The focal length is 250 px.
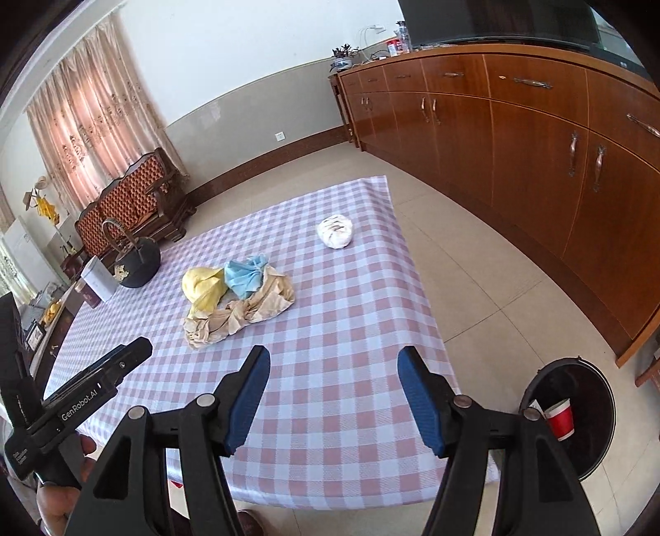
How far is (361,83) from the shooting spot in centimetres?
132.8

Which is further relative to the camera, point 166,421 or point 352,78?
point 352,78

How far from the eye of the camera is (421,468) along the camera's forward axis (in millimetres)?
141

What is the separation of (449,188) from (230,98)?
7.137 ft

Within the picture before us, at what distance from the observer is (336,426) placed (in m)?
0.185

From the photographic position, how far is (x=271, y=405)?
0.214 meters

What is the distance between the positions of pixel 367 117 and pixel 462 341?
1677mm

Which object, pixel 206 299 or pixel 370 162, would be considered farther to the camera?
pixel 370 162

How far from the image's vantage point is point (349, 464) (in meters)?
0.159

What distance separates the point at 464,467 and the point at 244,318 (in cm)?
27.2

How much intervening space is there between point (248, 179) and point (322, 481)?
9.118ft

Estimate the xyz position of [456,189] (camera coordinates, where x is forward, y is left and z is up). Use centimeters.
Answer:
(105.6, -59.5, 45.2)

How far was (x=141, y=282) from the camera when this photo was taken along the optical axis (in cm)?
49.0

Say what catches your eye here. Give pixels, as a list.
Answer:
- black bin [578,417]

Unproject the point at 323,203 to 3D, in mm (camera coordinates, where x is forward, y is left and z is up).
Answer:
(465, 17, 152)

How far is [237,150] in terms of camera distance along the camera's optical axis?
7.287 ft

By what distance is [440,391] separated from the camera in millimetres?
80

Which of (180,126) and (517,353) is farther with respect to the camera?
(180,126)
